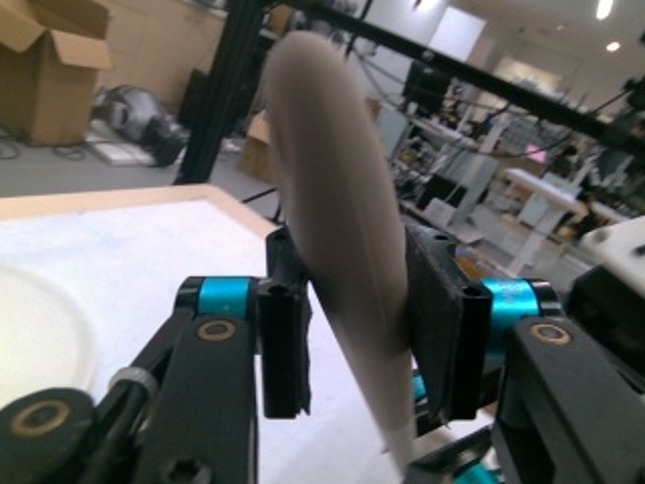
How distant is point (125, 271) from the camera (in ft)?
1.37

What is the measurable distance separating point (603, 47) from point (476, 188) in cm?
204.6

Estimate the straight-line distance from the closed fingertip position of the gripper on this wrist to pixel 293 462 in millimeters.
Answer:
251

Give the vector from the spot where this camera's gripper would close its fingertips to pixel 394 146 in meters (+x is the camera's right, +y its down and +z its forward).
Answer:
(0.620, -0.850, 3.747)

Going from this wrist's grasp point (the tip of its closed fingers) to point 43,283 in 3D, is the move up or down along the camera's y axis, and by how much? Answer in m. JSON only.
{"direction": "down", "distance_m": 0.025}

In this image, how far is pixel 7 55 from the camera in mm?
1804

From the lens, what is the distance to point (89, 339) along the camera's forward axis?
314 millimetres

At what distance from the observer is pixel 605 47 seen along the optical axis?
408.3 cm

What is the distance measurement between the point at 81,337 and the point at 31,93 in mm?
1970

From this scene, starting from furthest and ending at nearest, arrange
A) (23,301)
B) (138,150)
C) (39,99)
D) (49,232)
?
1. (138,150)
2. (39,99)
3. (49,232)
4. (23,301)

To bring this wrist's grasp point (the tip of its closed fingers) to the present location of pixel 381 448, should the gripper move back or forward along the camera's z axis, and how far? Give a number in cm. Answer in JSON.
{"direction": "forward", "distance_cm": 24.5}

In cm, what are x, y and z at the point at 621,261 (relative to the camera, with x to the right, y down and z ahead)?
(11.8, 0.8, 17.3)

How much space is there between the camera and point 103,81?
100.05 inches

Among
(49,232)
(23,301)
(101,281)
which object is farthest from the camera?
(49,232)

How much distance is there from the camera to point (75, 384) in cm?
27.9

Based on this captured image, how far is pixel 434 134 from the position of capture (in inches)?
146.86

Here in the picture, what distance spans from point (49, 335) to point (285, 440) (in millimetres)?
185

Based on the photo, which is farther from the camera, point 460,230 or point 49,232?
point 460,230

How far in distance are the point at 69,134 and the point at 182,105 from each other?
45.55 inches

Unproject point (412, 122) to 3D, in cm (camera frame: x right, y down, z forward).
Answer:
(76.2, -102.3, 374.0)

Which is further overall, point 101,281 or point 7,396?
point 101,281

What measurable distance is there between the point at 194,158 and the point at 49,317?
1.15 m

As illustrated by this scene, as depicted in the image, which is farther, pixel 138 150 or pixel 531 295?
pixel 138 150

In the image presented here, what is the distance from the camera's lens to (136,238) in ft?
1.56

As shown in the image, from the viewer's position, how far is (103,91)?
228.2 centimetres

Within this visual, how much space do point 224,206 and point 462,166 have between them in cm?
322.9

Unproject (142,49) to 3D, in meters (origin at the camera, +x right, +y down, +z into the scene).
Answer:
(-1.107, -1.181, 2.648)
